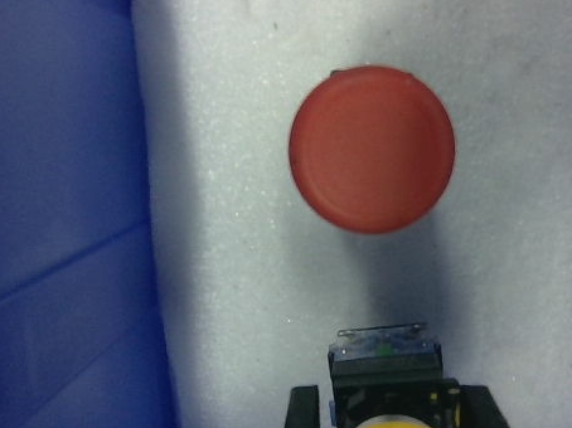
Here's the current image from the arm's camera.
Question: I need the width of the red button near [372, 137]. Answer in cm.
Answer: around 3.9 cm

